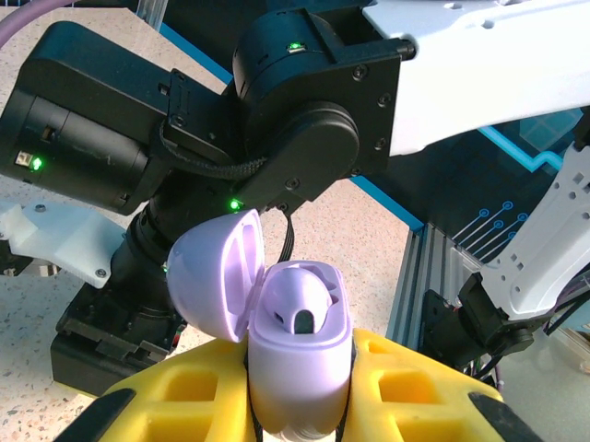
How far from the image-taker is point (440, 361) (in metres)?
0.47

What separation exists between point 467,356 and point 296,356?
47.2 centimetres

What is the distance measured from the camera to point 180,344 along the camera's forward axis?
0.32m

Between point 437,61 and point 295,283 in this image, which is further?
point 437,61

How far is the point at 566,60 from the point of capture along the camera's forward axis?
0.511 feet

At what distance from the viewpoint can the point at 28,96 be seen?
132 mm

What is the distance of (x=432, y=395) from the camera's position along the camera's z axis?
0.06 metres

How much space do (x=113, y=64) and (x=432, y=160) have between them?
645 millimetres

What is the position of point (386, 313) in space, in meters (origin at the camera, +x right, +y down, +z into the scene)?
(0.127, 0.128, 0.494)

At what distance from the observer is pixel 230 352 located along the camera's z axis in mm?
75

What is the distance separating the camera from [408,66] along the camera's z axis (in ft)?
0.46

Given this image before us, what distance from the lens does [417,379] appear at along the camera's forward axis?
0.07 m

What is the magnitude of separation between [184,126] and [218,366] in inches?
4.32

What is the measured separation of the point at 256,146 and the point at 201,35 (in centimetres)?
72.2

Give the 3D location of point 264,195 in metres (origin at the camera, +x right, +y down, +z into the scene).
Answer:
(-0.013, -0.011, 0.157)

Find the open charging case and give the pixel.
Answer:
(300, 345)

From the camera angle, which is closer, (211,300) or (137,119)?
(211,300)

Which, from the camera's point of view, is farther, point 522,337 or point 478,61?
point 522,337
